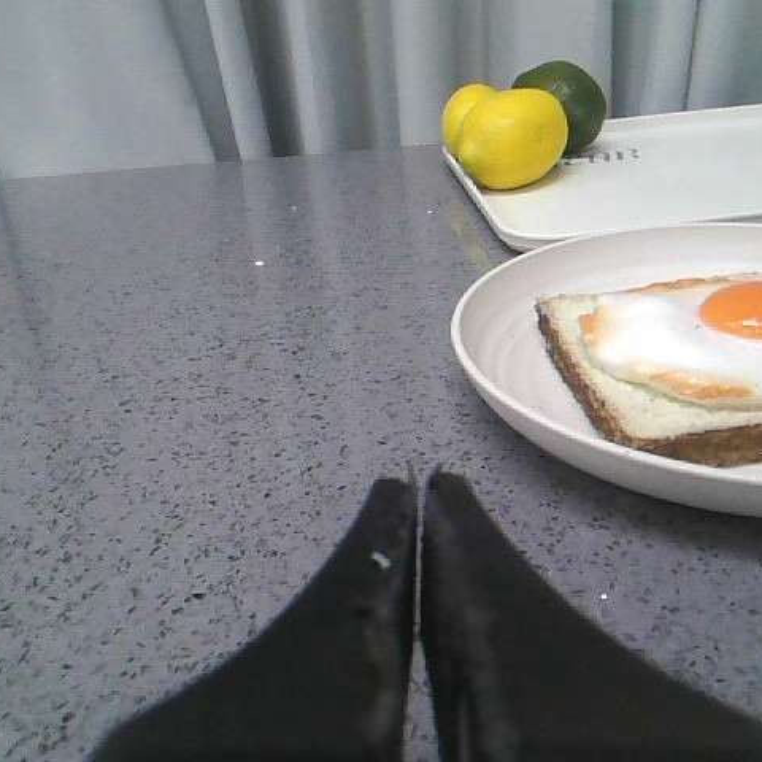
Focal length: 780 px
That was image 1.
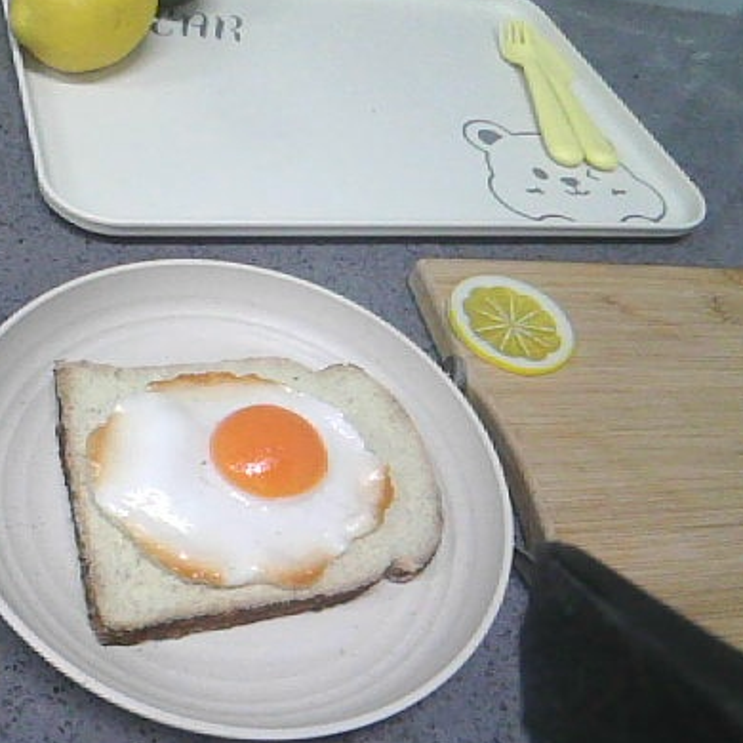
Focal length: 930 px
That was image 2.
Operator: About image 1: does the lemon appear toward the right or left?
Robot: Right.
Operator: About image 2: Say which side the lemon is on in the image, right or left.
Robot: Left.
